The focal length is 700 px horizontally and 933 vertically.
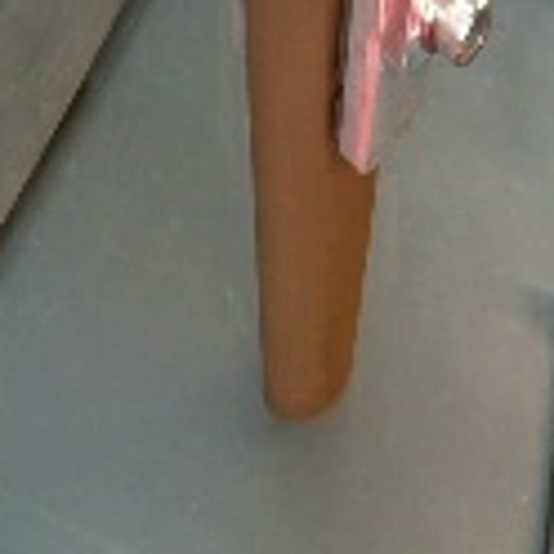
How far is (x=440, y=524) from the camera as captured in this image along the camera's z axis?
0.732 feet

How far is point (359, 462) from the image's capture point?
0.232 metres

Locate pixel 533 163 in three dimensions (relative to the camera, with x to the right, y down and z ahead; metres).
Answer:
(0.104, -0.035, 0.280)

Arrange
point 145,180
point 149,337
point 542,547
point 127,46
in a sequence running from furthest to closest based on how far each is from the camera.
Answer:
point 127,46 > point 145,180 > point 149,337 > point 542,547

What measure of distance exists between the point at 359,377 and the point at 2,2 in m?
0.176

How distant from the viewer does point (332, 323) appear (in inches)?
7.87

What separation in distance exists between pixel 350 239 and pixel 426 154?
0.387 feet

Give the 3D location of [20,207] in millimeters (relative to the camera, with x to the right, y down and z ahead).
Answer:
(-102, -21, 277)

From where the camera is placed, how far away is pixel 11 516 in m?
0.227

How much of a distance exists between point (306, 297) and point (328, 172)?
1.51 inches

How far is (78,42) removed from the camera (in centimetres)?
29.5

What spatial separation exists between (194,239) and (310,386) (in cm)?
7.5

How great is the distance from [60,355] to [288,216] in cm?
11.9

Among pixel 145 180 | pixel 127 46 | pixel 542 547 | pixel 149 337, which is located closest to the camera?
pixel 542 547

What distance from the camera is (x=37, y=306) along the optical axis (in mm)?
259

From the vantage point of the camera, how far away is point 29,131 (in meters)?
0.275

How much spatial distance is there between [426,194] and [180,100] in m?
0.108

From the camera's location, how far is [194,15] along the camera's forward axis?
1.053ft

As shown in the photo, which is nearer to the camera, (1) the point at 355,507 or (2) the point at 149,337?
(1) the point at 355,507

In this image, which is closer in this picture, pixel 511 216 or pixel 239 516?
pixel 239 516

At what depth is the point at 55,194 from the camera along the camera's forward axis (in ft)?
0.919

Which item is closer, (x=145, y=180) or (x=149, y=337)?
(x=149, y=337)

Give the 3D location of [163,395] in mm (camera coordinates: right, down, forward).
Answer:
(-39, 30, 243)
